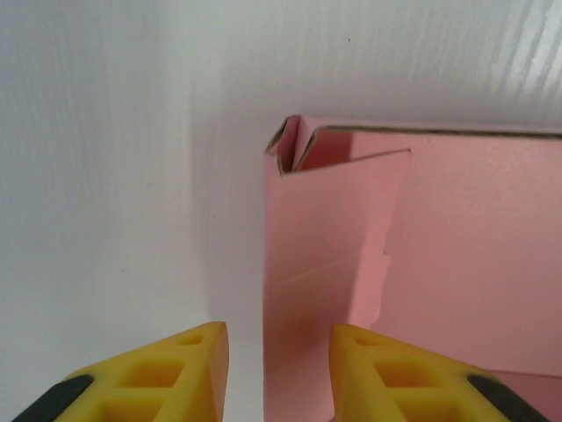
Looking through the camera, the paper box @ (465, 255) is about 4.9 inches away.
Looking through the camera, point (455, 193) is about 4.4 inches away.
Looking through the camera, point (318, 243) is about 3.2 inches away.
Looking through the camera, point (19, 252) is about 5.5 inches away.
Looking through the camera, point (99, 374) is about 2.5 inches away.
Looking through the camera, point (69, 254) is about 5.4 inches away.
